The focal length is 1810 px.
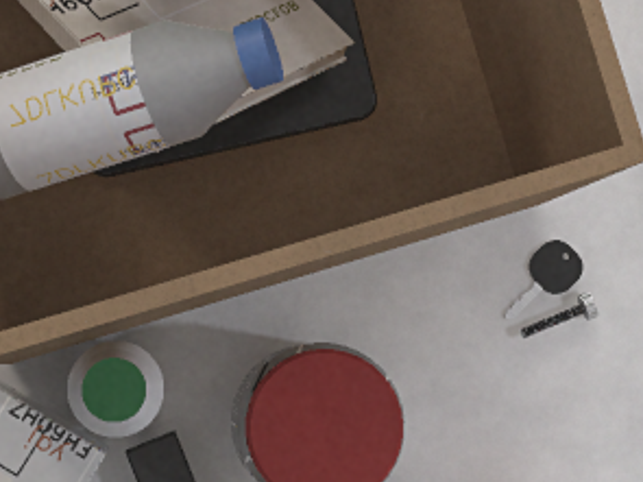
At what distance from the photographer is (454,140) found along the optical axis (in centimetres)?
98.8

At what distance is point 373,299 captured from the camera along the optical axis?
981 mm

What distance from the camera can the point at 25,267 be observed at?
96.1cm

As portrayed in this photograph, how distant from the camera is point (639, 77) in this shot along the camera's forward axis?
1.003m

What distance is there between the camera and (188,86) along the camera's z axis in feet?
2.601
